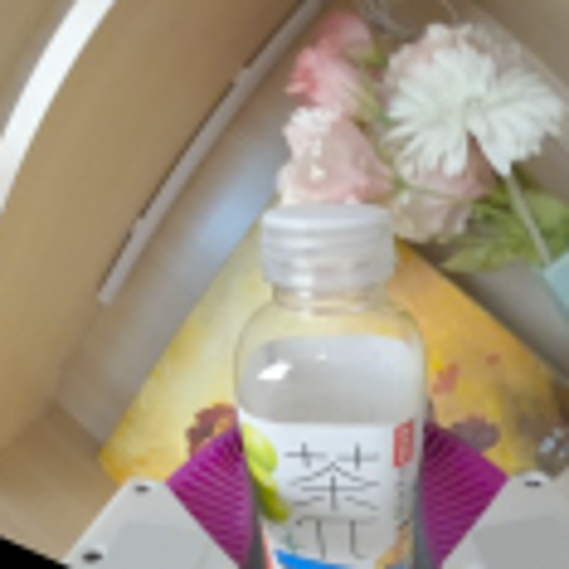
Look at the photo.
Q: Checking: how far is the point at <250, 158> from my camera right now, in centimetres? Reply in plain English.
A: From the lens, the point at <250, 158> is about 41.7 centimetres away.
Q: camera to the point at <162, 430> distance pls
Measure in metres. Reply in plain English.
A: The range from the camera to the point at <162, 430> is 0.473 metres.
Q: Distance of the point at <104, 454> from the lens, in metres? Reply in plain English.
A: In camera coordinates, the point at <104, 454> has a depth of 0.524 metres.
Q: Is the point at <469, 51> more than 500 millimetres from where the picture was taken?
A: No
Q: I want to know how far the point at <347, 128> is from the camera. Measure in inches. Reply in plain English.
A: Along the camera's viewing axis, the point at <347, 128> is 8.6 inches out.
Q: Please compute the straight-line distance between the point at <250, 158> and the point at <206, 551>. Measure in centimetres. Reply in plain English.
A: From the point at <250, 158> to the point at <206, 551> it is 38.6 centimetres.
